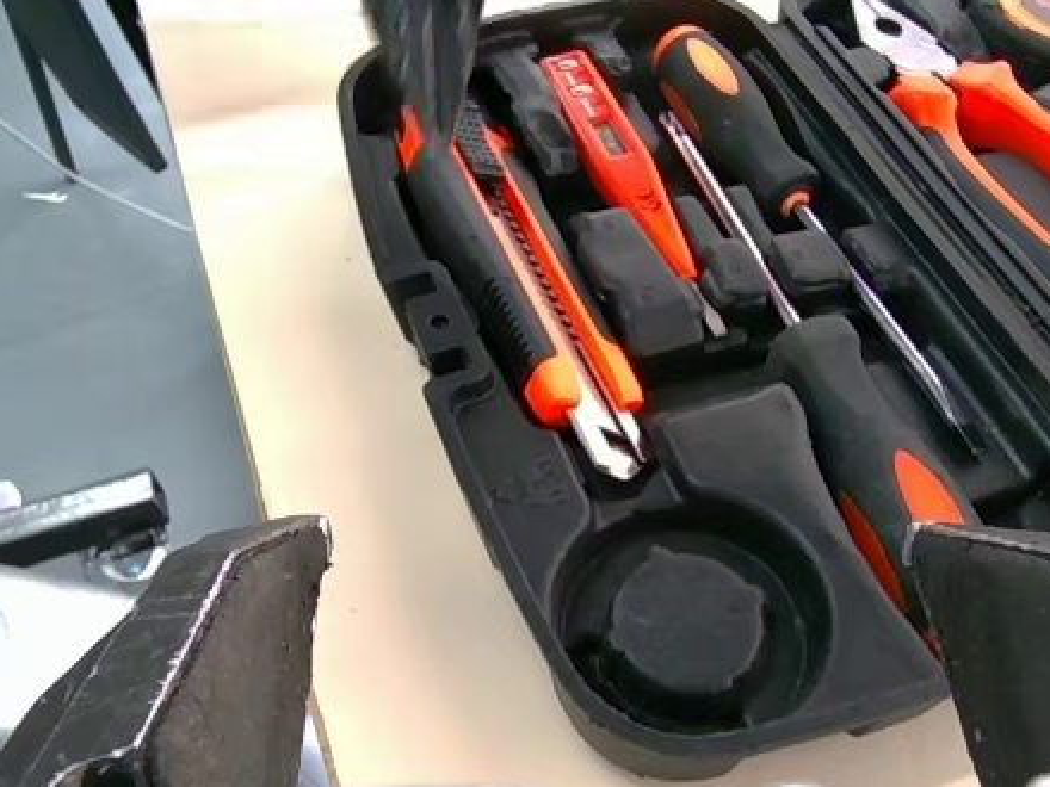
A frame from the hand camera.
The screwdriver handle near (714, 94) has a width of 2.3 cm.
The distance between the lens and the screwdriver handle near (714, 94) is 28.5 cm.
Between the tape measure near (1048, 13) and the screwdriver handle near (714, 94), the distance is 12.1 cm.
